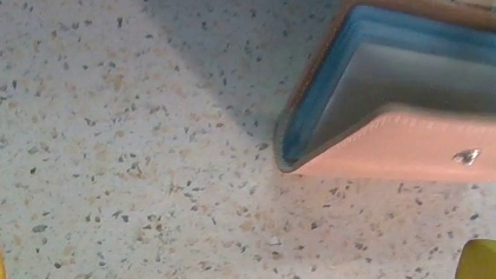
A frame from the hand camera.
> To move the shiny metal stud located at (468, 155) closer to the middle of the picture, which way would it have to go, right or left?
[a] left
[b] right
a
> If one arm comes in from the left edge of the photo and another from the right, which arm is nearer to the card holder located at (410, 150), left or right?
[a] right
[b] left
a
